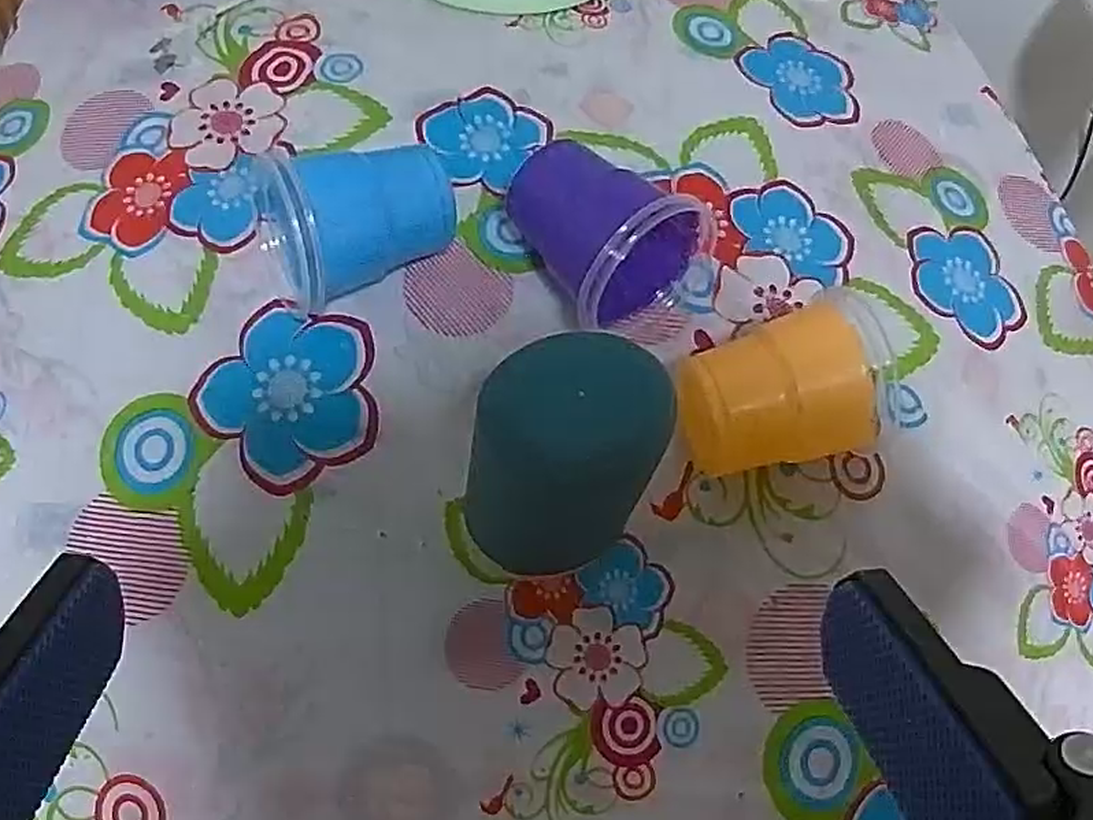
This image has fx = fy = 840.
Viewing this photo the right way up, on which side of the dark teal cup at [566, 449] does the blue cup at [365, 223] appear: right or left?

Left.

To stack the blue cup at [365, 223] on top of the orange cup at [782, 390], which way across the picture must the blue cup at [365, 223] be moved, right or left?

Right.

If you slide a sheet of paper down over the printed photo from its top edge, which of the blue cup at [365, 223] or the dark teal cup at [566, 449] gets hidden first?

The blue cup.

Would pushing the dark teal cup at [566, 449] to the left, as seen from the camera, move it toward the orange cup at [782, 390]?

No.

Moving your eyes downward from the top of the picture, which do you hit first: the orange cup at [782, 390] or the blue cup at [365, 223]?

The blue cup.

